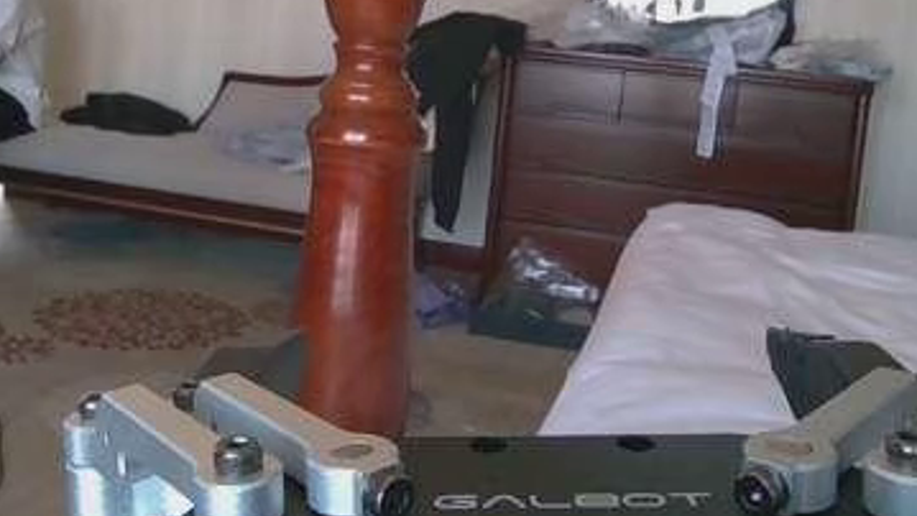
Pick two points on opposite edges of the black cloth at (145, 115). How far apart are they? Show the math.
True size ≈ 44.2 cm
Edges: (76, 105), (190, 122)
Size in pixels = √((190 − 76)² + (122 − 105)²) = 115 px
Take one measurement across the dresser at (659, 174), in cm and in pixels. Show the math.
True size ≈ 115.0 cm
Edges: (495, 158), (856, 194)
Size in pixels = √((856 − 495)² + (194 − 158)²) = 363 px
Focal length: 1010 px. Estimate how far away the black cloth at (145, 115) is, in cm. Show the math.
Depth = focal length × true size ÷ size in pixels = 1010 × 44.2 ÷ 115 = 388.2 cm
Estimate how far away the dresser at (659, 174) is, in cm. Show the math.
Depth = focal length × true size ÷ size in pixels = 1010 × 115.0 ÷ 363 = 320.0 cm
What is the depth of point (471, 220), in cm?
354.2
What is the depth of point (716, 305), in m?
1.140
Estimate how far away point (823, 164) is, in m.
3.132
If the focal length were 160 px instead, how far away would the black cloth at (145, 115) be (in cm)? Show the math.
Depth = focal length × true size ÷ size in pixels = 160 × 44.2 ÷ 115 = 61.5 cm
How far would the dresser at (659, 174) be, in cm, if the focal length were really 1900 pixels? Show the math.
Depth = focal length × true size ÷ size in pixels = 1900 × 115.0 ÷ 363 = 601.9 cm
